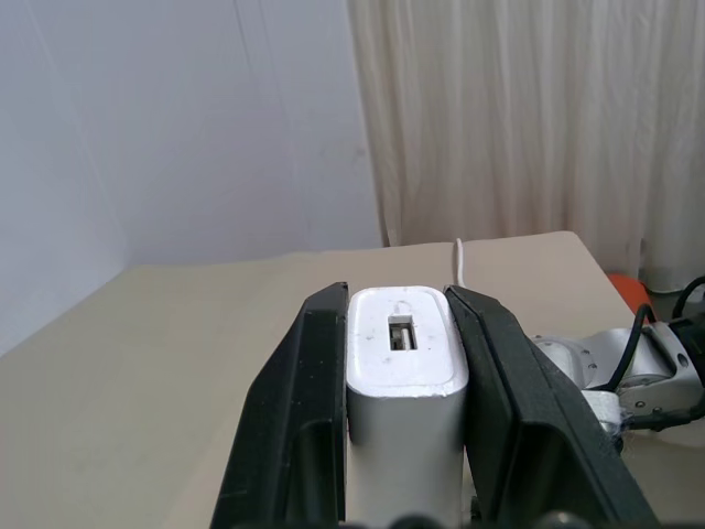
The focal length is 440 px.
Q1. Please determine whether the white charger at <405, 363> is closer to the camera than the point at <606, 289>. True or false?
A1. True.

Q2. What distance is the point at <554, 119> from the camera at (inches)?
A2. About 56.8 inches.

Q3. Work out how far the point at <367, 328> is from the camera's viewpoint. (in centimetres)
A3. About 8.5 centimetres from the camera.

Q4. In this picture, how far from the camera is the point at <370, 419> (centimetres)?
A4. 7.3 centimetres.

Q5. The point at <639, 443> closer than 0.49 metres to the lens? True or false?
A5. True.

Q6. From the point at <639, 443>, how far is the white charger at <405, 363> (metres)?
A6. It comes to 0.314 metres.

